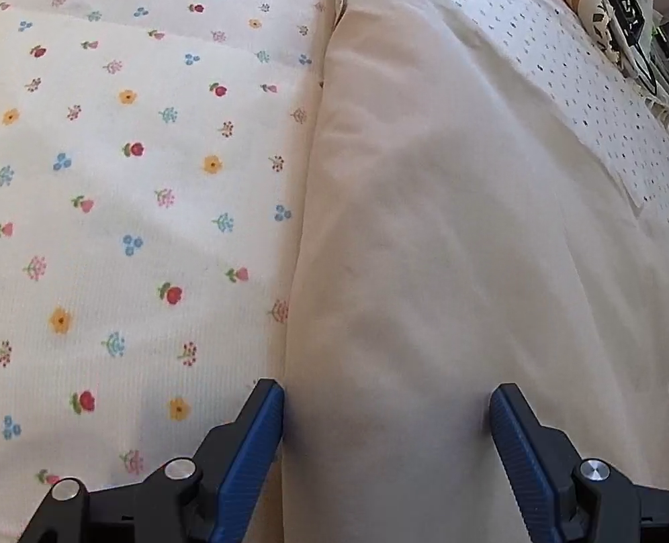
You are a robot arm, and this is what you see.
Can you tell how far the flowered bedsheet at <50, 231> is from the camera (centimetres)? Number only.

10.6

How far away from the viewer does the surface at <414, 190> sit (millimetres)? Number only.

132

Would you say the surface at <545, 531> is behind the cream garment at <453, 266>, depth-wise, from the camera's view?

No.

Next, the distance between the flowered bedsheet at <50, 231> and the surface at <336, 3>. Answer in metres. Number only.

0.169

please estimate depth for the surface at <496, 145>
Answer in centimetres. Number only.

16.1

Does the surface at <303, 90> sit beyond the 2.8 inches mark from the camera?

Yes.

